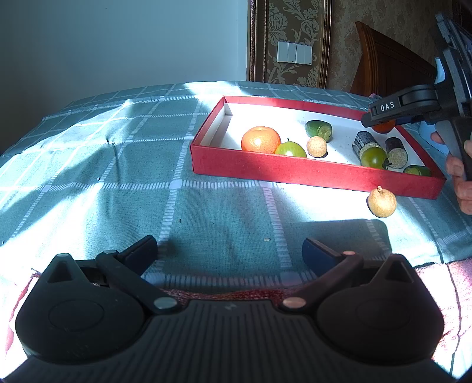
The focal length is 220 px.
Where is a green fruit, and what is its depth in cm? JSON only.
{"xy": [289, 148], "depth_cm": 20.7}
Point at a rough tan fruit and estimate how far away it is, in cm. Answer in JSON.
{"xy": [380, 201], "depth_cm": 16.6}
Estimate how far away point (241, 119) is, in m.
0.34
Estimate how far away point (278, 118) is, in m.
0.34
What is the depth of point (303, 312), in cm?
5.6
